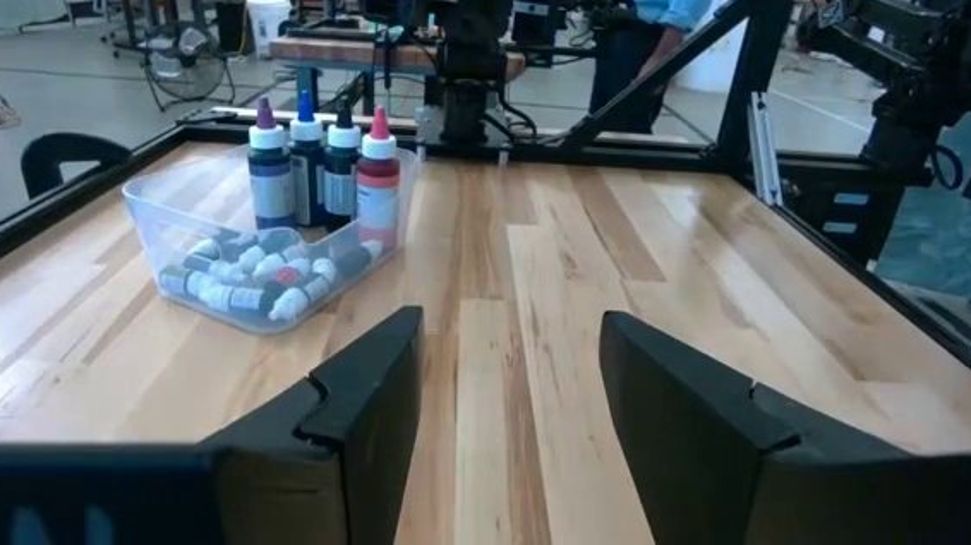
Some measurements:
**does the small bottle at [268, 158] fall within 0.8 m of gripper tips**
yes

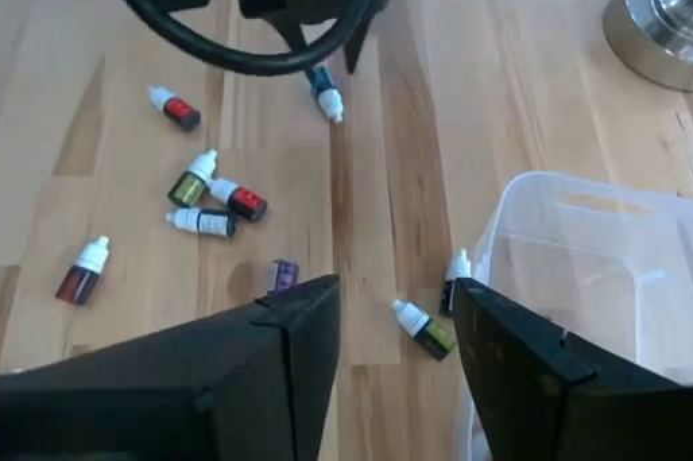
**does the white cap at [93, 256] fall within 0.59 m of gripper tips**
yes

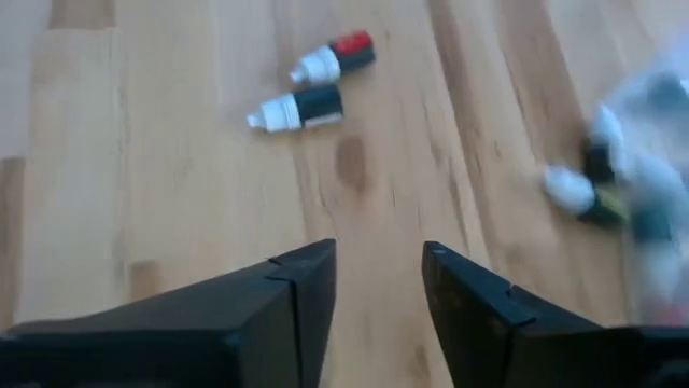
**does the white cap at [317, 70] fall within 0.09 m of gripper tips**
no

